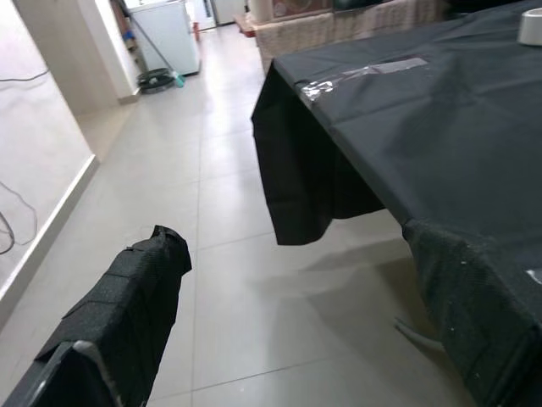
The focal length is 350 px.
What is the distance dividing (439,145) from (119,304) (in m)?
0.270

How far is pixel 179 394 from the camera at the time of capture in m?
0.852

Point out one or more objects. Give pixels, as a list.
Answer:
- tiled floor (221,220)

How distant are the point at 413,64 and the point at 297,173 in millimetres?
370

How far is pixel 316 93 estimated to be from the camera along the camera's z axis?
1.405 ft

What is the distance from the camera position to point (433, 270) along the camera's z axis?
3.51 inches

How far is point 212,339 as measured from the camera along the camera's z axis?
3.128 feet

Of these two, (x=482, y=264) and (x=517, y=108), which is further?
(x=517, y=108)

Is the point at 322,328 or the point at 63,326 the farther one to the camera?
the point at 322,328

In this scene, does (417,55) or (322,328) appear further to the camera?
(322,328)

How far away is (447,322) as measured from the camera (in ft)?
0.272

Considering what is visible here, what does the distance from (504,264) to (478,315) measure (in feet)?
0.038

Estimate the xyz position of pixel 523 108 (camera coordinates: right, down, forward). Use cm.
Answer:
(21.4, -8.3, 30.5)

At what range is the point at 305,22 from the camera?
1017mm

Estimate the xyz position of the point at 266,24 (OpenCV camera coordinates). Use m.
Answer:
(-0.036, -0.530, 1.023)

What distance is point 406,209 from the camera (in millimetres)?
233

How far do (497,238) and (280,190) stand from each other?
63.7cm

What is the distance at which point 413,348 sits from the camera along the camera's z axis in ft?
2.742
